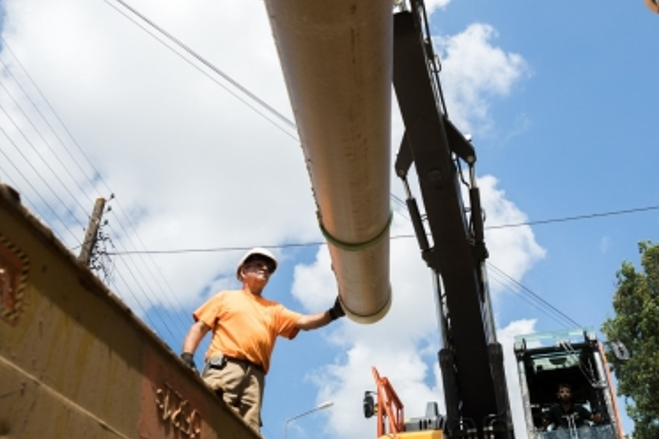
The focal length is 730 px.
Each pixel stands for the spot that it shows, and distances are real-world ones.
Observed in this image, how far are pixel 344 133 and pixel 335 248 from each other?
1.20 m

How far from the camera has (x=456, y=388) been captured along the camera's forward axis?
635 cm

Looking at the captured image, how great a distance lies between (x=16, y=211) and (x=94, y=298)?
0.40 m

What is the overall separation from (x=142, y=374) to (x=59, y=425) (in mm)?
433

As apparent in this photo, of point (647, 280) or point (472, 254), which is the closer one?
point (472, 254)

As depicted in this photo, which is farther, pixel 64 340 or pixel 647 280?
pixel 647 280

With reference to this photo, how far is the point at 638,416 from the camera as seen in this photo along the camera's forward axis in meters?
20.5

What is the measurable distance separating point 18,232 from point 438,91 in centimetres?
426

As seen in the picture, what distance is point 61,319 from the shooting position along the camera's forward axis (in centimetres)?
184

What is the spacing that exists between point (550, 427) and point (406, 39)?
5314mm

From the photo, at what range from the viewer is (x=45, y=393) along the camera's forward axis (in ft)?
5.72

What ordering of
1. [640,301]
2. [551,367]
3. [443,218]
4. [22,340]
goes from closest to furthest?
[22,340], [443,218], [551,367], [640,301]

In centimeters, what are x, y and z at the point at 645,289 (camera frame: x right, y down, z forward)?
(937, 207, 2134)

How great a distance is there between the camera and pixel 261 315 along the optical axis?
4.79 meters

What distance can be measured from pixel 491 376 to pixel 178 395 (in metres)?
4.22

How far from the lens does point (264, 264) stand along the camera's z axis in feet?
17.0

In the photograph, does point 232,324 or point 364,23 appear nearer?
point 364,23

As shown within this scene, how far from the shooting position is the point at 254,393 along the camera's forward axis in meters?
4.59

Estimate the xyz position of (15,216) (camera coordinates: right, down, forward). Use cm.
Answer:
(-69, -1, 166)

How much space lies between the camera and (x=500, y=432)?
621cm

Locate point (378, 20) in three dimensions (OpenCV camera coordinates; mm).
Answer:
(150, -612, 2219)

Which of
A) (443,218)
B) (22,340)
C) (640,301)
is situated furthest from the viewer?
(640,301)

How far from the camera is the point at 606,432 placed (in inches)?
297
